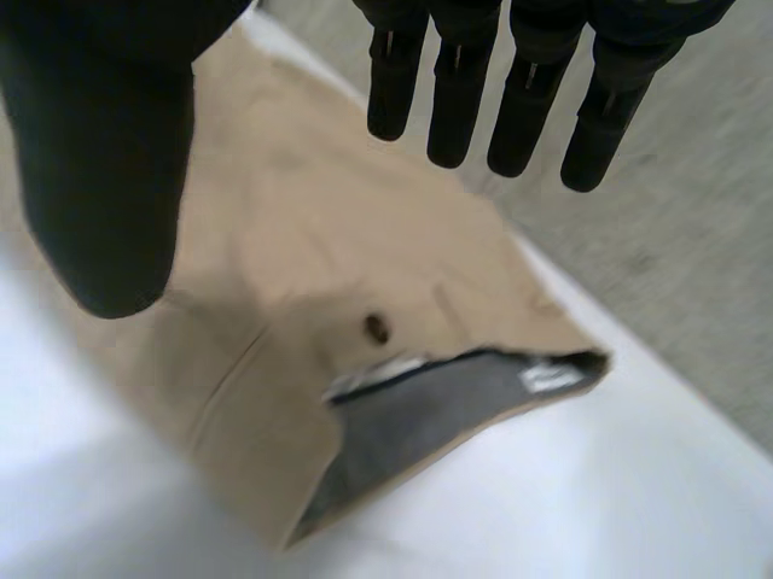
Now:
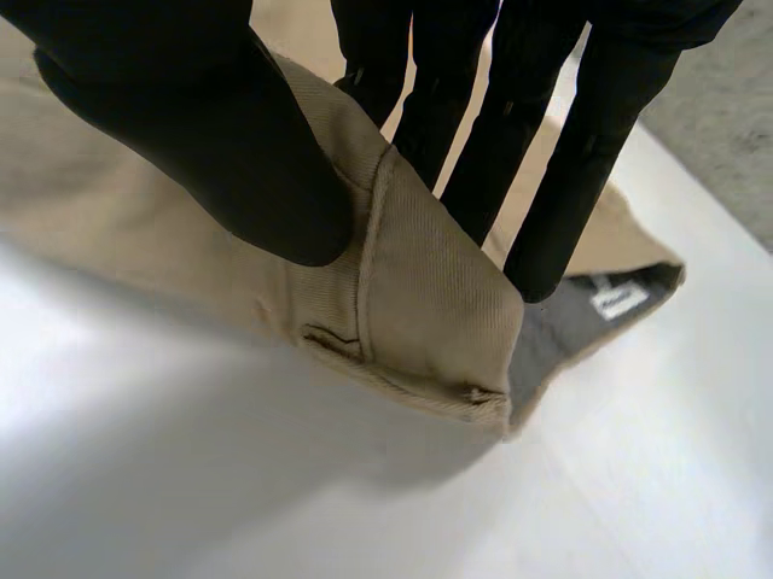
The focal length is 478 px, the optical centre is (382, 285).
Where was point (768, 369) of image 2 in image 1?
[706, 531]
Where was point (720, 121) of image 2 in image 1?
[606, 244]
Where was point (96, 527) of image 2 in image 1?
out of view
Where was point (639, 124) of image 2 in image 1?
[533, 248]
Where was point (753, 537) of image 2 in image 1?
out of view
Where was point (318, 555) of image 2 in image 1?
out of view
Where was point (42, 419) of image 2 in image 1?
out of view
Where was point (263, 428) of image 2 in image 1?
out of view
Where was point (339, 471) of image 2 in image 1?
out of view
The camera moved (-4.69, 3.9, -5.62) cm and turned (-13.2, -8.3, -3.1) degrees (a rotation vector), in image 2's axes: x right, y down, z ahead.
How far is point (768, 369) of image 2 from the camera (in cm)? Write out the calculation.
Same point in image 1: (706, 531)
Lens distortion: small
Corrected for the turn = (706, 531) rotated by (13.2, 8.3, 3.1) degrees = (768, 442)
Shift in y = 442 - 369 = 73 px
Pixels from centre = 442 - 285 = 157 px
Depth = (focal length * move down - pixels from centre * move ahead) / shift = (478 * 3.9 - 157 * (-5.62)) / 73 = (1864.2 - (-882.34)) / 73 = 2746.54 / 73 = 37.6 cm
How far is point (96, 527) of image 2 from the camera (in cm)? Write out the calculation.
Same point in image 1: out of view, so can't triangulate
Depth by eye ~ 13.1 cm
